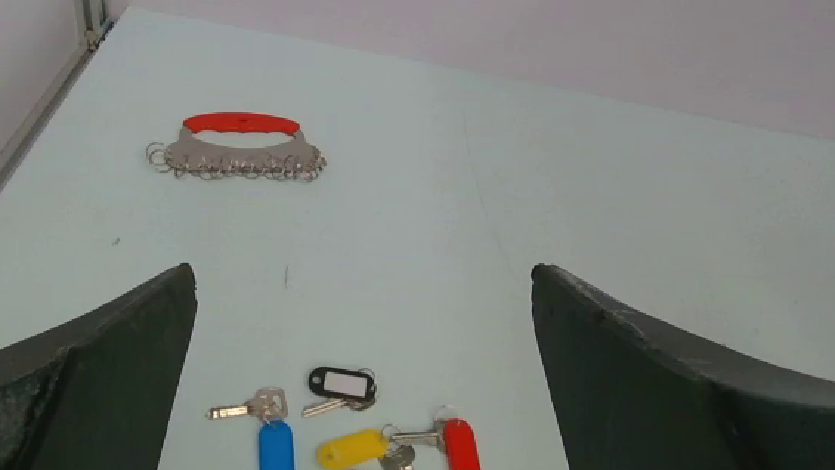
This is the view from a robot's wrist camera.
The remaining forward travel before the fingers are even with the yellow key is 0.04 m.
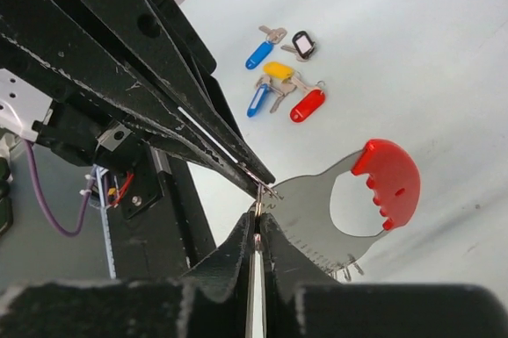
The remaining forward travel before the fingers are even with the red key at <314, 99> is 0.25 m.
